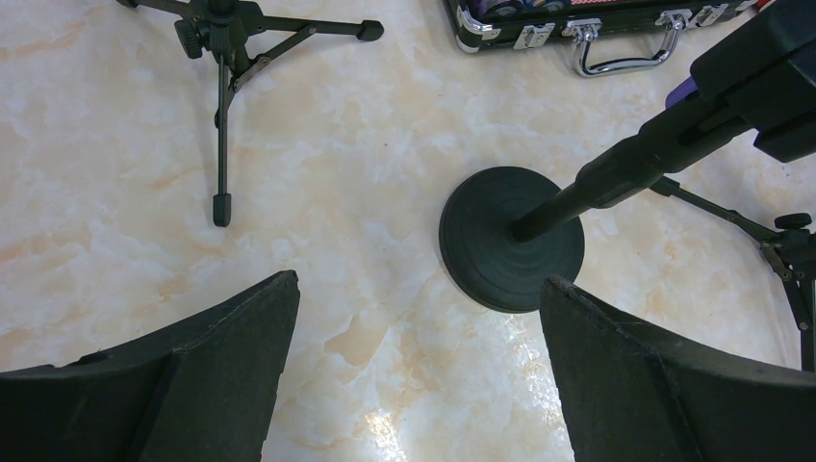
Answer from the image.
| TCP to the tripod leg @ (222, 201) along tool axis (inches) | 4 |
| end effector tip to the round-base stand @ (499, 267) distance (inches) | 6 |
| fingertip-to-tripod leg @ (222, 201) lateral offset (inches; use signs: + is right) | -5 |
